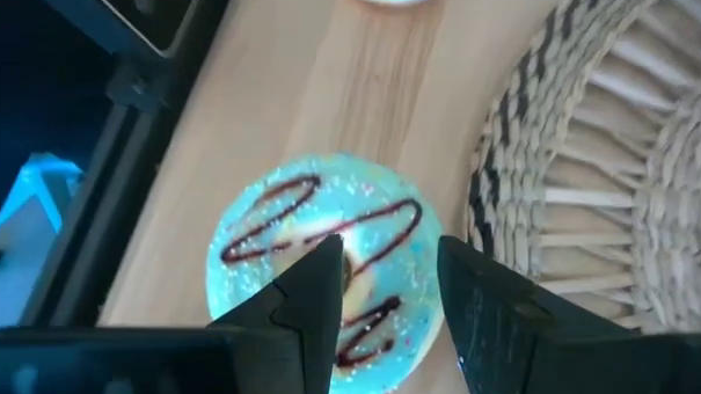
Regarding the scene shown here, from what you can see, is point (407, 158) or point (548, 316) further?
point (407, 158)

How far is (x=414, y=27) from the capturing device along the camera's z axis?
0.534ft

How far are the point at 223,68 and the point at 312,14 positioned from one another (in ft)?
0.152

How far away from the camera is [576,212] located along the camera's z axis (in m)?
0.140

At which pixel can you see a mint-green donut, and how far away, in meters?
(286, 224), 0.121 meters

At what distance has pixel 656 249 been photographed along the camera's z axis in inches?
5.32

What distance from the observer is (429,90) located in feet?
0.513

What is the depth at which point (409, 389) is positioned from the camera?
0.443 feet

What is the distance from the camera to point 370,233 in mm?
118

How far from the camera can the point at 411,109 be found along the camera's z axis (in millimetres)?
155

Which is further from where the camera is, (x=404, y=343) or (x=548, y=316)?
(x=404, y=343)

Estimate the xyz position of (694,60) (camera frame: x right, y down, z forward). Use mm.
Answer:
(136, -54, 148)

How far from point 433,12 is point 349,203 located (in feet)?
0.328

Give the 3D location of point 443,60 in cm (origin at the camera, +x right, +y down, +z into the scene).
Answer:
(3.9, -5.7, 15.8)

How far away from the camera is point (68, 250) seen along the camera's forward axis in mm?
150

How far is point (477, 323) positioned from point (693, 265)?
10.9 cm

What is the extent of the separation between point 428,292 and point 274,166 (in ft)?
0.263
